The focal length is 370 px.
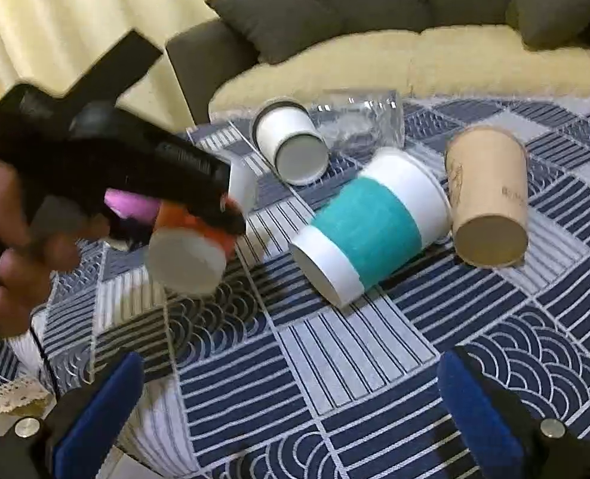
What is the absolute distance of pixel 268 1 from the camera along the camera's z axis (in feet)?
3.17

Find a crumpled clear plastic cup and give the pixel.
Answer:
(361, 123)

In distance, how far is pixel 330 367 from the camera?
7.90 inches

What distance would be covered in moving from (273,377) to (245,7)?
1079mm

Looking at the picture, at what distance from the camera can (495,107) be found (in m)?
0.41

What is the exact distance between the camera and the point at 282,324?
23.8 centimetres

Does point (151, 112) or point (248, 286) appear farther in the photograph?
point (151, 112)

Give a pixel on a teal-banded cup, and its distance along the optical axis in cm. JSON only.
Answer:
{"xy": [370, 230], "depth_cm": 20.9}

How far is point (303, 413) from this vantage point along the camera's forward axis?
18.0 centimetres

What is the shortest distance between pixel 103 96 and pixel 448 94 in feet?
2.40

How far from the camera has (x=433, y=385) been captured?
17.2cm

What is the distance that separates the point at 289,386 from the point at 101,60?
211mm

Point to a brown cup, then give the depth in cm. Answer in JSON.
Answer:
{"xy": [489, 200], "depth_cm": 20.0}

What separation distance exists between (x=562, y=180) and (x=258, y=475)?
33.1 centimetres

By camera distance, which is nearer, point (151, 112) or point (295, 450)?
point (295, 450)

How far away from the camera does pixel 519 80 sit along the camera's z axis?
59.6cm

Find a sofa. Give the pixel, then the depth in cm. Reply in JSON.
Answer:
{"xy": [418, 51], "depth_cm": 82.0}

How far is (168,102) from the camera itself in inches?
45.76

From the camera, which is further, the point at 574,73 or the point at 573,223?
the point at 574,73

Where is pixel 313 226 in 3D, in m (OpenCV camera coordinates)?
(0.011, -0.008, 0.221)

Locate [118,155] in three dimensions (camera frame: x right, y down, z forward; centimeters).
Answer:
(-7.9, -3.8, 14.9)
